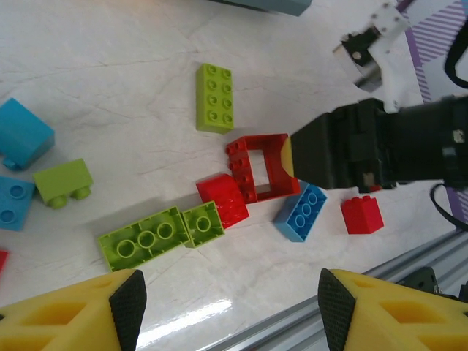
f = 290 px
Stitching this image onto the left end of a panorama, would the green brick located at 148,238 sit nearer the stitch line than the far edge?
=> No.
Counting sideways only, which of the green brick located at 148,238 or the blue brick located at 295,221 sits farther from the left side of the frame?
=> The blue brick.
Going sideways from the right border of the picture to the blue brick located at 295,221, would the path cross the lime green lego located at 215,118's horizontal position?
=> No.
